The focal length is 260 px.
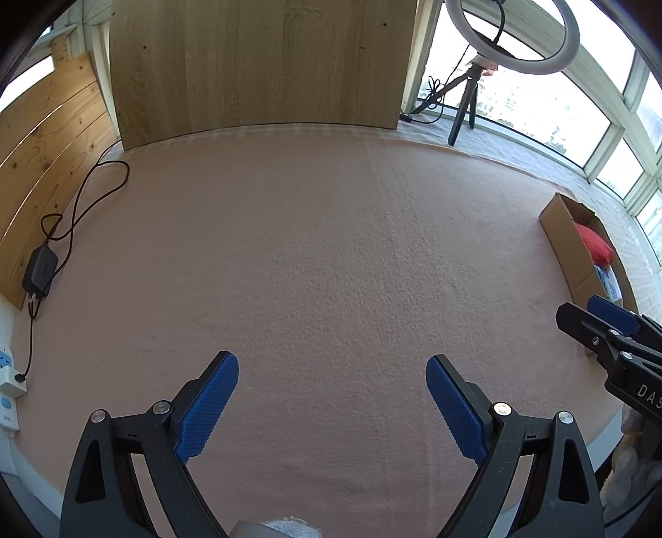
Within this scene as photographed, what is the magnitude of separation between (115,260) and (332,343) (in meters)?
0.259

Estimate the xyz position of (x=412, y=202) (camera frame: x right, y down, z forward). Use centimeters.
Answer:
(9.9, -9.8, 29.1)

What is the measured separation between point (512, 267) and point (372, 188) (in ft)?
0.664

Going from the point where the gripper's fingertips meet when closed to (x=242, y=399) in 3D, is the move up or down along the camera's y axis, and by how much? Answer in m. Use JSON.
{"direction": "down", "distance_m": 0.053}

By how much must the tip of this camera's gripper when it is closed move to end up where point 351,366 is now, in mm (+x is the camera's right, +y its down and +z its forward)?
(15, 30, 58)

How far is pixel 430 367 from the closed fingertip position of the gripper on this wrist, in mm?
52

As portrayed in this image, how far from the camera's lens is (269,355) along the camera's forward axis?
18.7cm

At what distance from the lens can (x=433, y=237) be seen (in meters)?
0.264

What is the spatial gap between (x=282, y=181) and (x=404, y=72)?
295 millimetres

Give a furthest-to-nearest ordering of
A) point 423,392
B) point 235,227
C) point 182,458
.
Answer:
point 235,227 → point 423,392 → point 182,458

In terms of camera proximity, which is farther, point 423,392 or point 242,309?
point 242,309

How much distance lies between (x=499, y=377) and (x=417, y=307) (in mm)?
109

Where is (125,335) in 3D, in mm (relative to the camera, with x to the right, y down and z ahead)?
(-193, 50, 176)

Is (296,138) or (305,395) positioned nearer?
(305,395)

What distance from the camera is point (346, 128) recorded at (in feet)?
1.247

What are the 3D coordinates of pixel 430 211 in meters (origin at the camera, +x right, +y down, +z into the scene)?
(0.120, -0.086, 0.286)

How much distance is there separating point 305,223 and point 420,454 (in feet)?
0.780

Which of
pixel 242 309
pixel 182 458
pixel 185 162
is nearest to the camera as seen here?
pixel 182 458

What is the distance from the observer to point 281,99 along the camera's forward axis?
339mm

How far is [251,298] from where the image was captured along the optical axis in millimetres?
210

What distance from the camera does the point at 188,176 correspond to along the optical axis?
0.288 metres

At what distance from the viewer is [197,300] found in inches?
8.00

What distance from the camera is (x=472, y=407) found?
6.9 cm

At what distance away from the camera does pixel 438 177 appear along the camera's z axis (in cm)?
32.8

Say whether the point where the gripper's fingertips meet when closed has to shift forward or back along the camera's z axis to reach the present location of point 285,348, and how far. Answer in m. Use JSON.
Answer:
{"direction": "forward", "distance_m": 0.061}

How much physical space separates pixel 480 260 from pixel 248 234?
0.255m

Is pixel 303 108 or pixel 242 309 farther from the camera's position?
pixel 303 108
